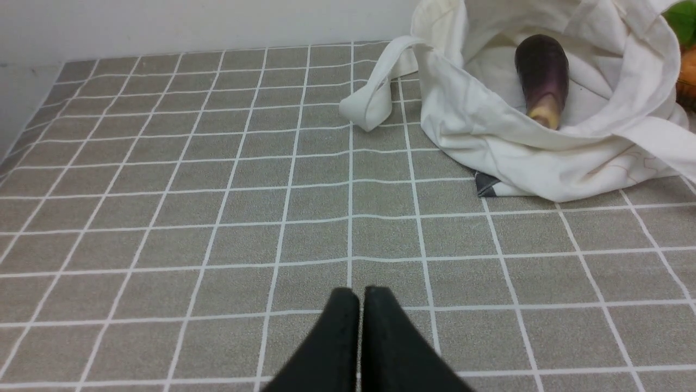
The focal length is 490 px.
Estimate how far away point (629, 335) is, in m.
0.262
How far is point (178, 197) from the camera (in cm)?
37.0
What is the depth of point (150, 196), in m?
0.373
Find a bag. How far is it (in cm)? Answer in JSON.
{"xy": [622, 143], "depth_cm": 31.9}
